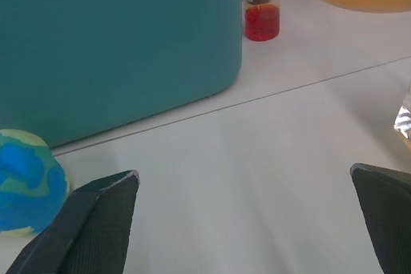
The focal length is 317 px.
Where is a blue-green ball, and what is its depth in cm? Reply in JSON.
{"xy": [11, 182], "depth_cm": 18.3}
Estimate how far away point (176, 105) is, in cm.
27.8
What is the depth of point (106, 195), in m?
0.075
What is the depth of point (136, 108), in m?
0.262
